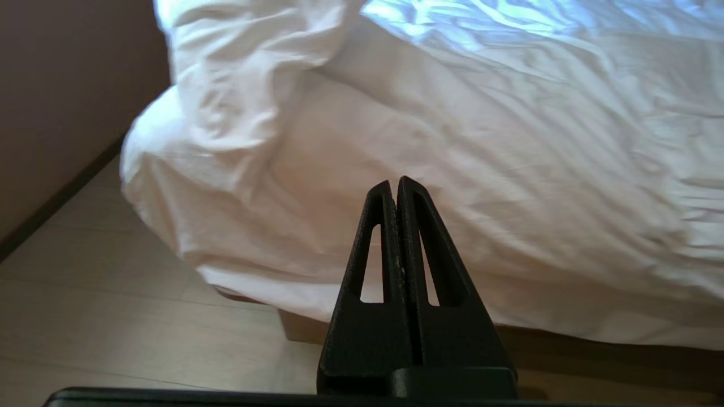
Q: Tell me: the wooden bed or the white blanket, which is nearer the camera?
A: The white blanket.
